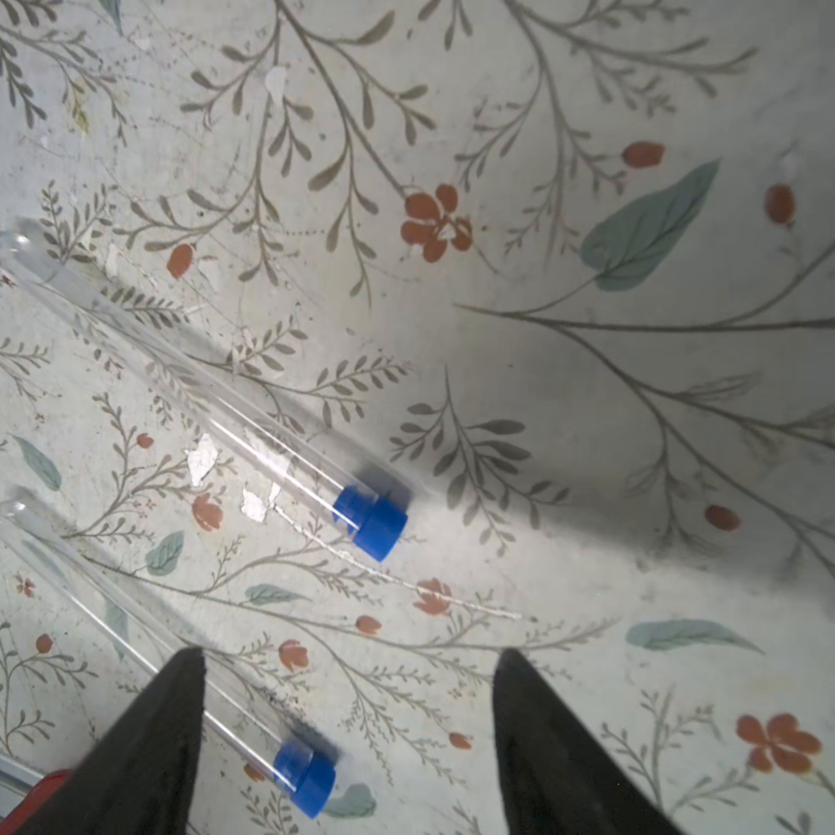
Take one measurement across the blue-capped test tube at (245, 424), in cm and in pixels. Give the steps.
Physical size ~ 16.4 cm
Endpoints: (0, 233), (395, 542)
Apparent size = sqrt((395 - 0)**2 + (542 - 233)**2) = 502 px
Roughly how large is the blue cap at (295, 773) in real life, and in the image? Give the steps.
Physical size ~ 2.2 cm
Endpoints: (274, 760), (330, 794)
Apparent size = sqrt((330 - 274)**2 + (794 - 760)**2) = 66 px
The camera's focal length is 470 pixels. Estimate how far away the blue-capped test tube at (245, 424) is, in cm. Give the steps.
Distance from the camera = focal length * physical size / apparent size = 470 * 16.4 / 502 = 15.4 cm
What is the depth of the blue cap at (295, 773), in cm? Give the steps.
Distance from the camera = focal length * physical size / apparent size = 470 * 2.2 / 66 = 15.7 cm
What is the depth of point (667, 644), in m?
0.13
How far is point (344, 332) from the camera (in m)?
0.14
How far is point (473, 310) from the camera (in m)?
0.13
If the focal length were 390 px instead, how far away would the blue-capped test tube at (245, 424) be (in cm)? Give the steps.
Distance from the camera = focal length * physical size / apparent size = 390 * 16.4 / 502 = 12.7 cm
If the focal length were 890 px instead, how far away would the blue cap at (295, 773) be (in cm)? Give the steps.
Distance from the camera = focal length * physical size / apparent size = 890 * 2.2 / 66 = 29.7 cm
